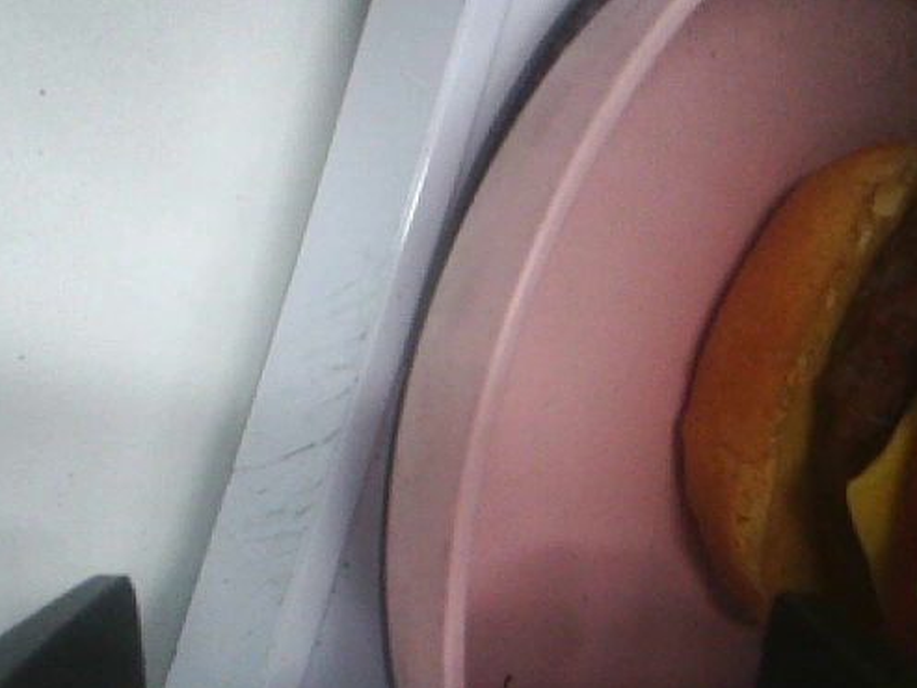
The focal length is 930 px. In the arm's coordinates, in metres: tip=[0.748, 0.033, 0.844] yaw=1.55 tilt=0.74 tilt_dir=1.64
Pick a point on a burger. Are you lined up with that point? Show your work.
Burger: at (878, 426)
Spot straight below the gripper: (187, 490)
Gap right in the image ≈ 0.098 m
Gap up in the image ≈ 0.012 m
Image right, in the arm's axes = (cos(yaw), sin(yaw)) = (cos(1.55), sin(1.55)) = (0.021, 1.000)
Image up, in the arm's axes = (-sin(yaw), cos(yaw)) = (-1.000, 0.021)
Move = gap right × image right + gap up × image up = 0.098 × (0.021, 1.000) + 0.012 × (-1.000, 0.021) = (-0.010, 0.098) m
Target = tip + move = (0.748, 0.033) + (-0.010, 0.098) = (0.738, 0.131) m
Distance to move = √((-0.010)² + 0.098²) = 0.099 m
Lined up (within 0.02 m)? 0.099 ≥ 0.02, so no
